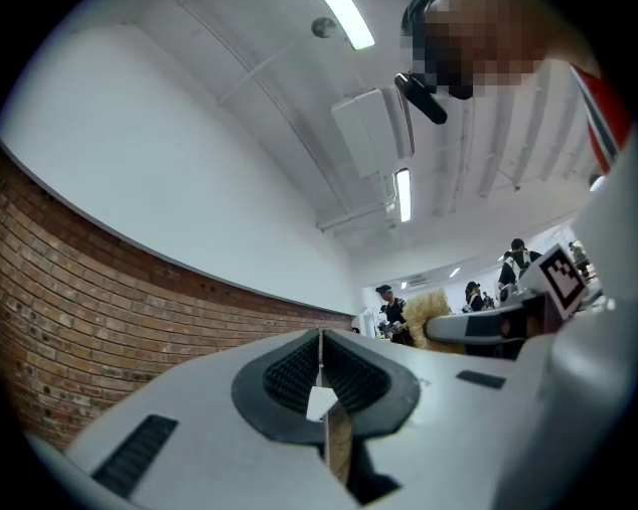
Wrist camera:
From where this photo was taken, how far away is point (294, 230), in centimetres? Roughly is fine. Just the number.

191

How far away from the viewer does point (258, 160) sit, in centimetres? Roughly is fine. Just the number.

155

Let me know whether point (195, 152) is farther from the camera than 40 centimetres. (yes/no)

Yes.

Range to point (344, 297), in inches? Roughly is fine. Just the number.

120

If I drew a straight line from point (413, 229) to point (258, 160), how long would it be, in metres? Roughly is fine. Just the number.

3.88

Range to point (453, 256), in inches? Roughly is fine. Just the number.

119

